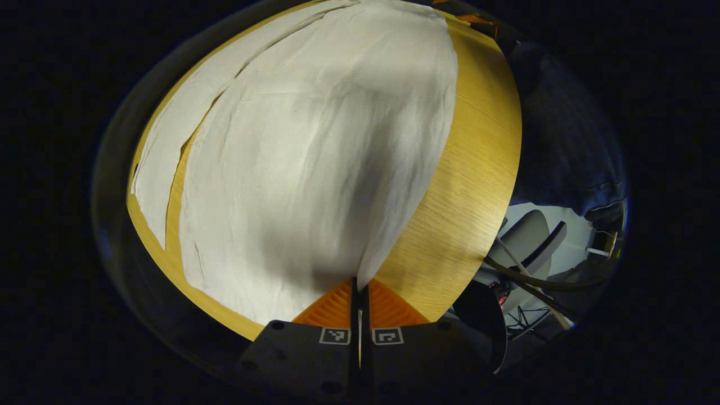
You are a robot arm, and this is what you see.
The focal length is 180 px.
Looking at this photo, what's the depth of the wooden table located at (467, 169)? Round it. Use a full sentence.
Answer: The range from the camera to the wooden table located at (467, 169) is 13 centimetres.
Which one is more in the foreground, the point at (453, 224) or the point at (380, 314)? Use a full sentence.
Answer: The point at (453, 224) and the point at (380, 314) differ in depth, and the closer of them is the point at (380, 314).
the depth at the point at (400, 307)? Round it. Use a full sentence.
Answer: In this image, the depth of the point at (400, 307) is roughly 9 centimetres.
